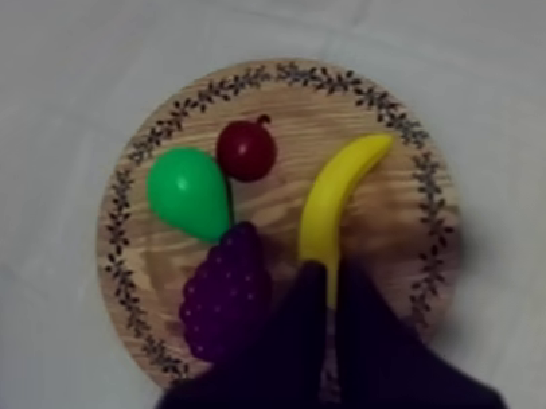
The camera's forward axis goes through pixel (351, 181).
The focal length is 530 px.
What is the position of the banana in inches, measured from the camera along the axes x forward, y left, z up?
(15.5, -0.2, 0.7)
